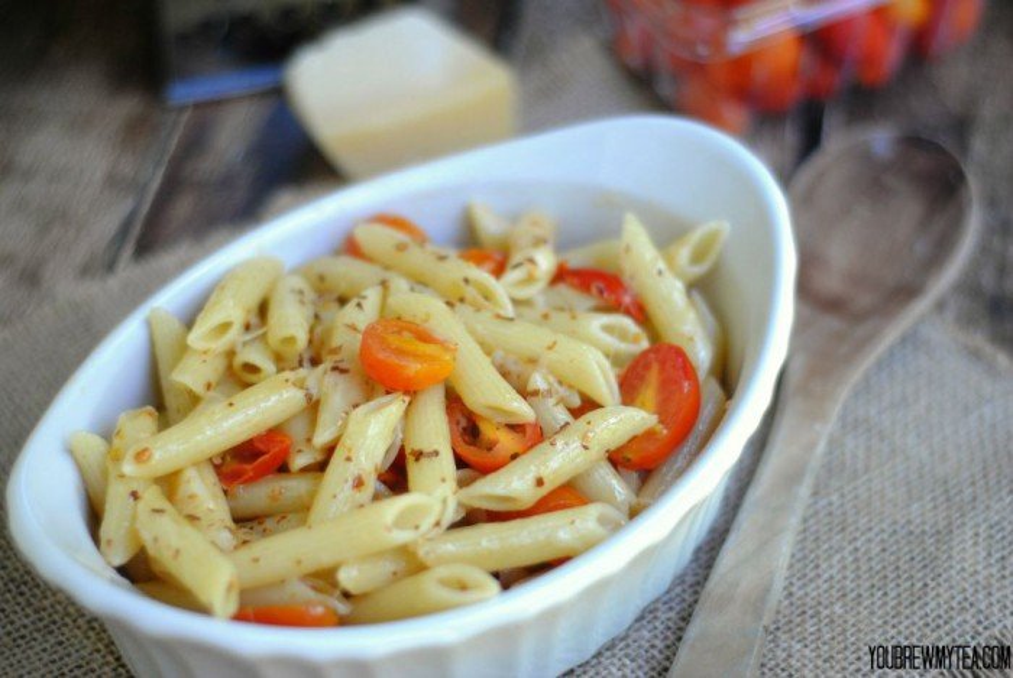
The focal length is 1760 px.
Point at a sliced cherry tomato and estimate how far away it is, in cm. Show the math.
Position in the image: (662, 398)
Endpoints: (644, 469), (672, 344)
Size in pixels = √((672 - 644)² + (469 - 344)²) = 128 px
Actual size ≈ 2.9 cm
Distance = focal length · actual size / size in pixels = 1760 · 2.9 / 128 = 39.9 cm
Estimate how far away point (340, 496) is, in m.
0.377
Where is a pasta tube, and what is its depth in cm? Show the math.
Position in the image: (523, 539)
Endpoints: (418, 557), (625, 522)
Size in pixels = √((625 - 418)² + (557 - 522)²) = 210 px
Actual size ≈ 4.4 cm
Distance = focal length · actual size / size in pixels = 1760 · 4.4 / 210 = 36.9 cm
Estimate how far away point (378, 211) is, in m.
0.462
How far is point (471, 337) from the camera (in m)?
0.406
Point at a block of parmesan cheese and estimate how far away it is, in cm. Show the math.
Position in the image: (398, 93)
Endpoints: (288, 93), (514, 90)
Size in pixels = √((514 - 288)² + (93 - 90)²) = 226 px
Actual size ≈ 7.2 cm
Distance = focal length · actual size / size in pixels = 1760 · 7.2 / 226 = 56.1 cm
